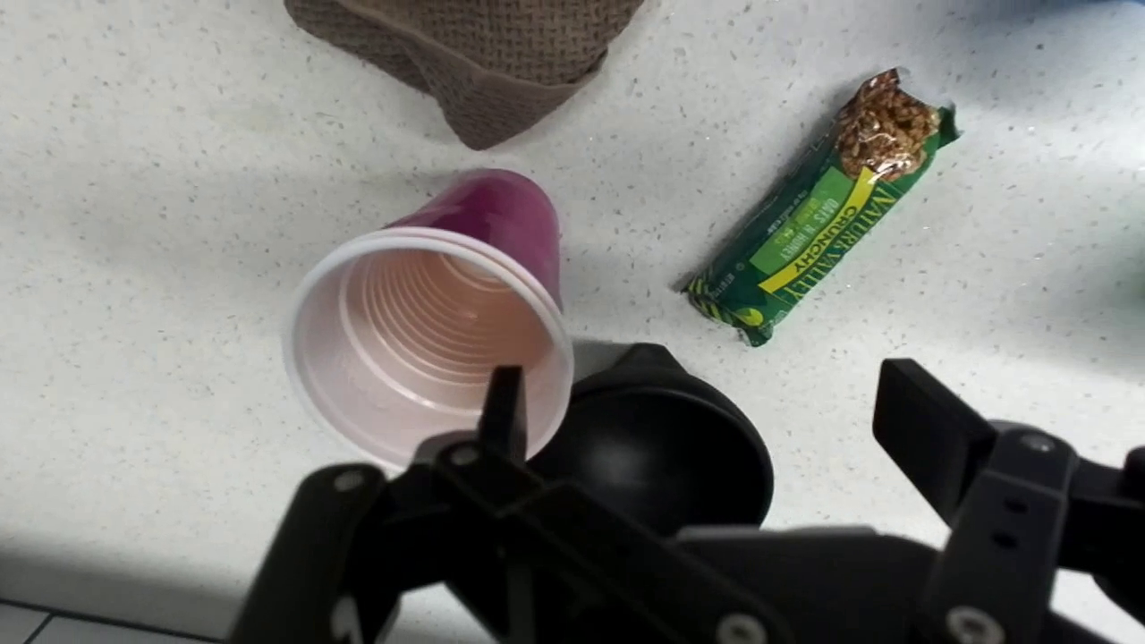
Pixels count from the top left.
Q1. An arm moving in from the image's left side grabs the first object it reaches horizontally. Which is it, the purple cup or the green snack wrapper? Format: JSON
A1. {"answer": "the purple cup"}

Q2. Project the centers of the green snack wrapper and the purple cup onto the image's horizontal axis. Which end of the resulting interval, left or right, comes from the green snack wrapper? Format: JSON
A2. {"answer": "right"}

